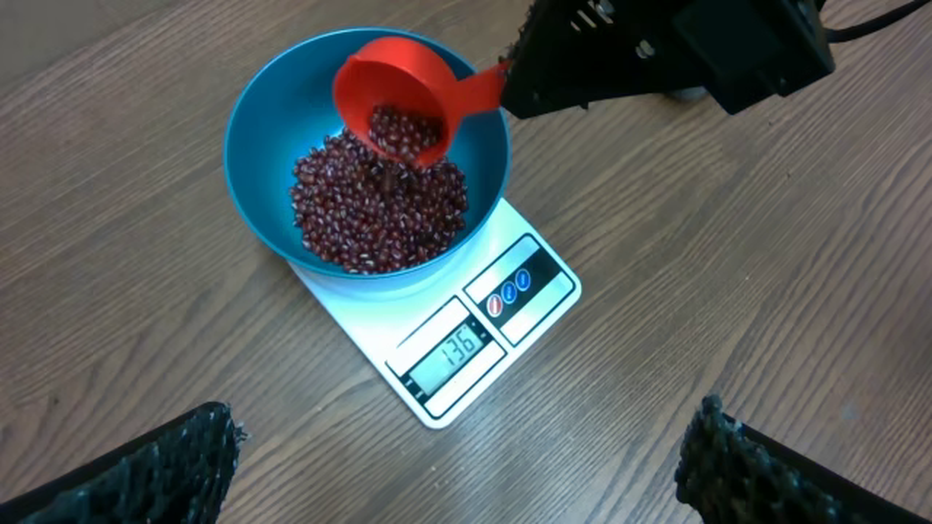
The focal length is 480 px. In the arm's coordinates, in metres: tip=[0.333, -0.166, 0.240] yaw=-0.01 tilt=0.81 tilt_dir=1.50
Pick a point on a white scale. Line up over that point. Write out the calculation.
White scale: at (354, 316)
Spot straight below the gripper: (440, 433)
Error right in the image ≈ -0.061 m
Error up in the image ≈ 0.074 m
Image right, in the arm's axes = (cos(yaw), sin(yaw)) = (cos(-0.01), sin(-0.01)) = (1.000, -0.010)
Image up, in the arm's axes = (-sin(yaw), cos(yaw)) = (0.010, 1.000)
Move = error right · image right + error up · image up = -0.061 · (1.000, -0.010) + 0.074 · (0.010, 1.000) = (-0.060, 0.075) m
Target = tip + move = (0.333, -0.166) + (-0.060, 0.075) = (0.273, -0.091) m
Length of the move = √((-0.060)² + 0.075²) = 0.096 m
Lined up already (within 0.02 m)? 0.096 ≥ 0.02, so no
